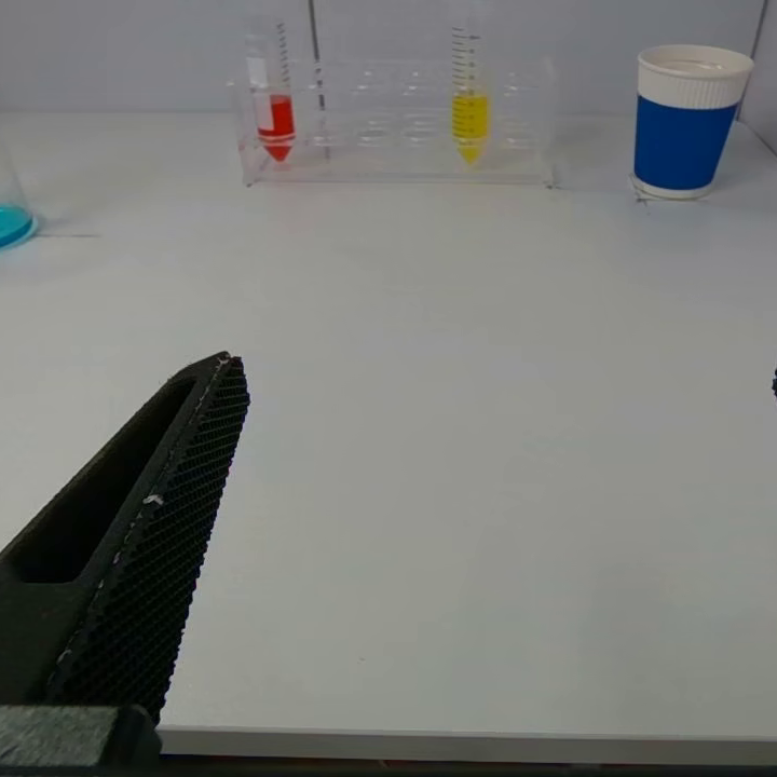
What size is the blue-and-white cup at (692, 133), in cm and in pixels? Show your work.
Actual span ≈ 10.9 cm
Edge pixels: (690, 197), (696, 45)
Apparent span = √((696 − 690)² + (197 − 45)²) = 152 px
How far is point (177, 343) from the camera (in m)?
0.373
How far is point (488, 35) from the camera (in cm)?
63.1
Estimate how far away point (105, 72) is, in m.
0.660
